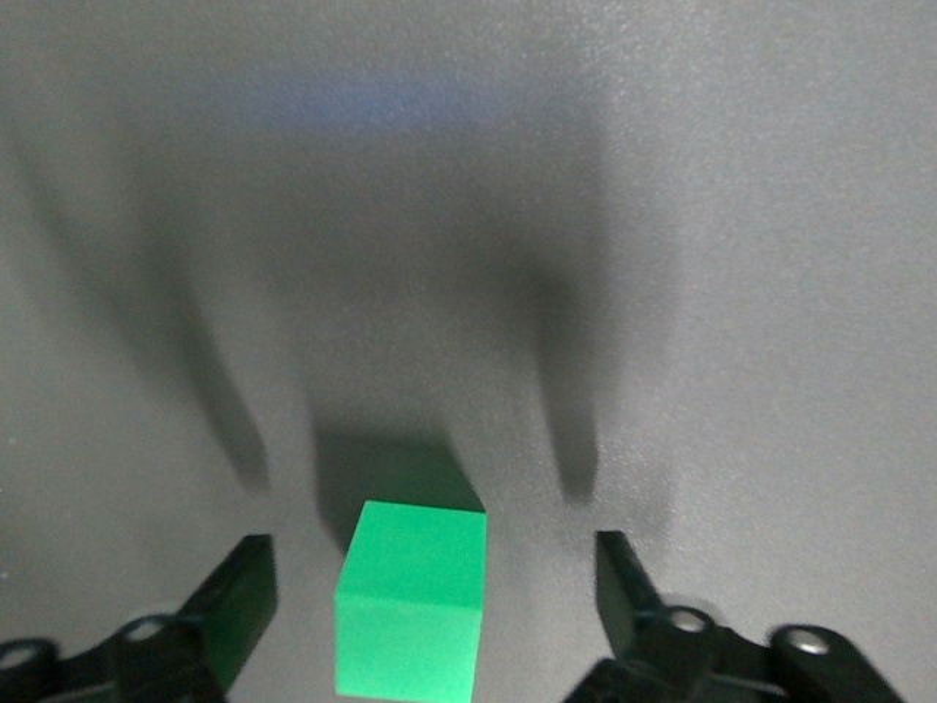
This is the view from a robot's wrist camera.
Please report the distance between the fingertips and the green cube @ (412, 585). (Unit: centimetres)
3.3 cm
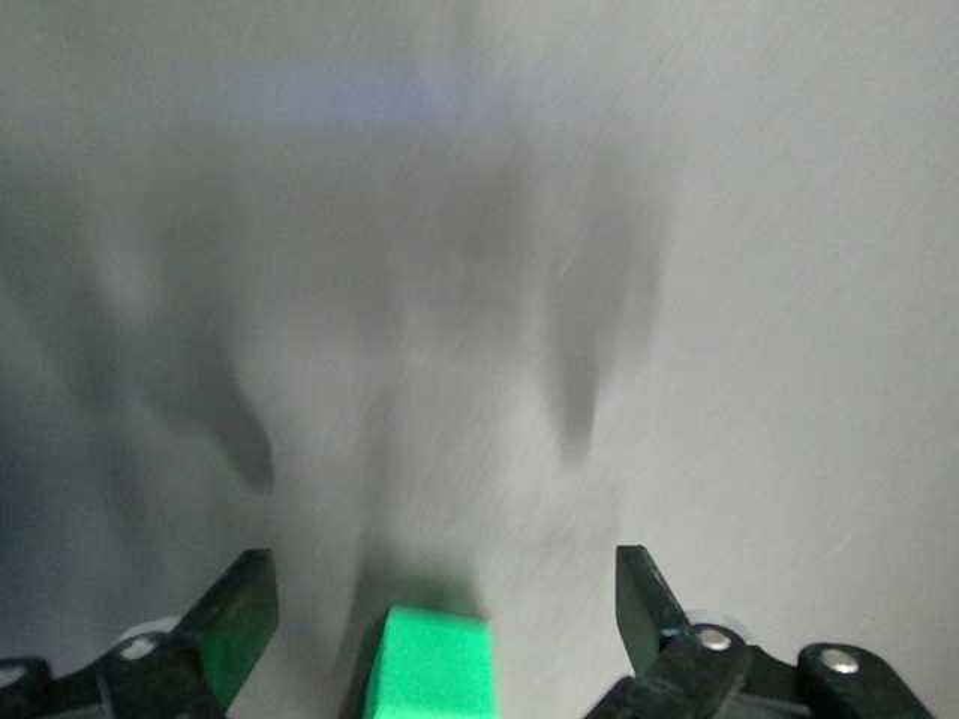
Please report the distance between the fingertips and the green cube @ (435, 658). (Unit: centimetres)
3.5 cm
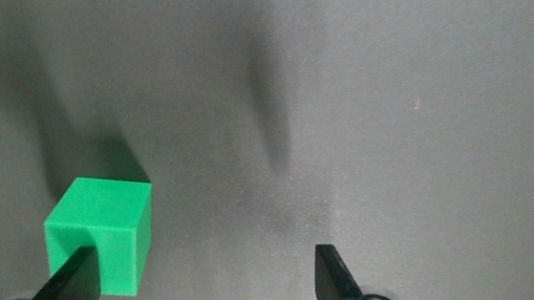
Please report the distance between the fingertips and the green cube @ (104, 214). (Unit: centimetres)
5.2 cm
